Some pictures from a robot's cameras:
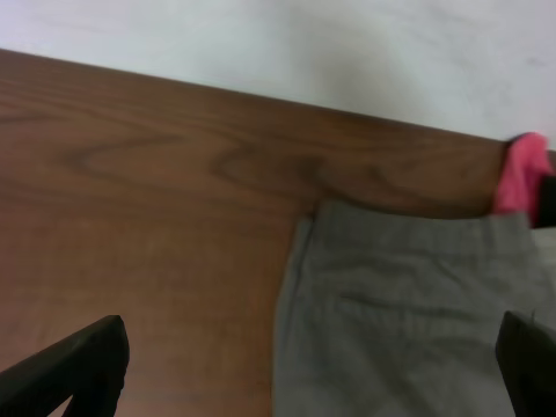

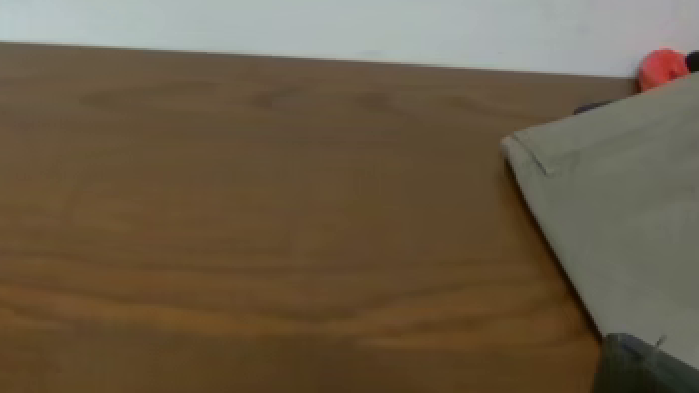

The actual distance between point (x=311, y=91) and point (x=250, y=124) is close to 3.0 in.
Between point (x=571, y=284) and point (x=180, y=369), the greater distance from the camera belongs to point (x=571, y=284).
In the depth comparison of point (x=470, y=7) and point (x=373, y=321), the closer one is point (x=373, y=321).
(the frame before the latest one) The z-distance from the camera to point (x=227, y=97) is 16.1 in.
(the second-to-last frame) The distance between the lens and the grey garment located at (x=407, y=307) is 13.9 in.
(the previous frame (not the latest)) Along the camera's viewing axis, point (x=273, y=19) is 12.1 in out.
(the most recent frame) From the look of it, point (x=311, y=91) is 21.6 in from the camera.
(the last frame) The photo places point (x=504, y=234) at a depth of 16.5 in.
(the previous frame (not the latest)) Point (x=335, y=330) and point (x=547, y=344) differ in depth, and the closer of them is point (x=547, y=344).
